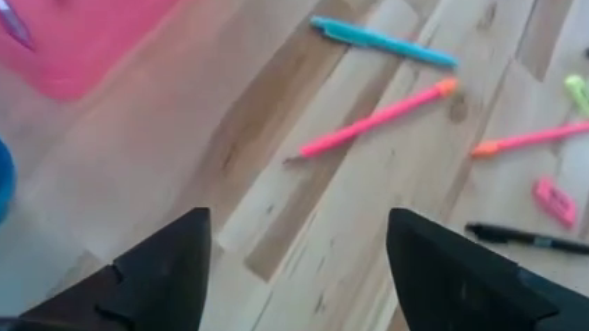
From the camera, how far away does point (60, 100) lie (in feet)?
0.87

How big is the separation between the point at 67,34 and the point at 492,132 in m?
0.35

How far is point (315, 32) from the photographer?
14.18 inches

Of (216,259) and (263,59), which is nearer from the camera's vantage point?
(216,259)

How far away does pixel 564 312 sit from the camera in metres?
0.06

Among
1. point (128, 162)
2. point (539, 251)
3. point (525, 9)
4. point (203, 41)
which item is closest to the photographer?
point (128, 162)

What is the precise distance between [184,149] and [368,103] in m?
0.15

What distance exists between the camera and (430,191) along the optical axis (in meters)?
0.36

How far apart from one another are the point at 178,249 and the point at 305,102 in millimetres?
268

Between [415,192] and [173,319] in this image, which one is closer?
[173,319]

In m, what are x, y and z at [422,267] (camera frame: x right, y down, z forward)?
(0.025, 0.020, 0.091)

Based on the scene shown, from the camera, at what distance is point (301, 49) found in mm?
349

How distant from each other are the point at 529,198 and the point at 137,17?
355 millimetres

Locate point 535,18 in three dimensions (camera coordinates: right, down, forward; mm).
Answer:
(253, -155, 485)

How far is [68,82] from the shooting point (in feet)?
0.87

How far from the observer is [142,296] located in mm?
62

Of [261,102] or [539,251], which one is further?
[539,251]

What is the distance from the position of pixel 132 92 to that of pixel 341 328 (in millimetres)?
206

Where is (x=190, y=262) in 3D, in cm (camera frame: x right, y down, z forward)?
(-1.9, 1.8, 8.2)

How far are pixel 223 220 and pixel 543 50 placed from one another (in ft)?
1.27

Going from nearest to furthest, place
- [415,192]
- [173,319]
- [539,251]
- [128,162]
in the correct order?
[173,319], [128,162], [415,192], [539,251]

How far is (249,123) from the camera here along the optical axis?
314 mm

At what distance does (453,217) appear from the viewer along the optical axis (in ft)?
1.20
